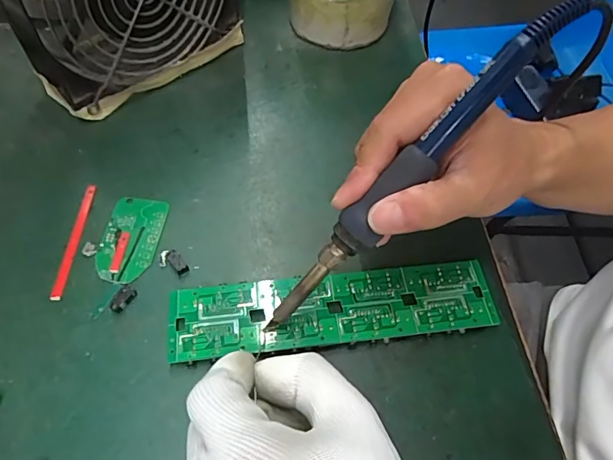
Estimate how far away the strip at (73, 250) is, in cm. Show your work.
Edges: (92, 184), (54, 301)
True size ~ 7.5 cm
Apparent size = sqrt((92 - 54)**2 + (301 - 184)**2) = 123 px
Focal length ~ 460 px
Distance from the camera = focal length * true size / apparent size = 460 * 7.5 / 123 = 28.0 cm
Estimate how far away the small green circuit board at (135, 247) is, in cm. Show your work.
Edges: (145, 198), (114, 283)
True size ~ 5.6 cm
Apparent size = sqrt((145 - 114)**2 + (283 - 198)**2) = 90 px
Distance from the camera = focal length * true size / apparent size = 460 * 5.6 / 90 = 28.6 cm
